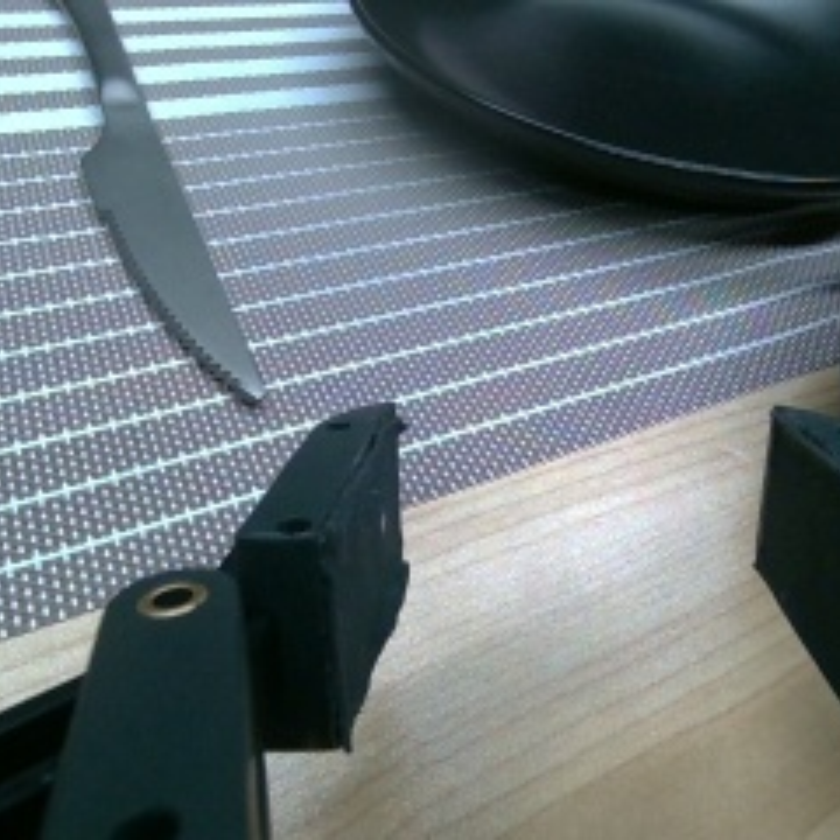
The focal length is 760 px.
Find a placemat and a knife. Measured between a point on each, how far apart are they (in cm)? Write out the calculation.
Placemat: at (484, 292), depth ≈ 18.4 cm
Knife: at (134, 183), depth ≈ 19.0 cm
Offset across the image ≈ 9.3 cm
Depth offset = 19.0 − 18.4 = 0.6 cm
Total distance = √(offset across the image² + depth offset²) = √(9.3² + 0.6²) = 9.3 cm
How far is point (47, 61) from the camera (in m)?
0.227
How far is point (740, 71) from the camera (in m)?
0.281
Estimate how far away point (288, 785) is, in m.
0.105
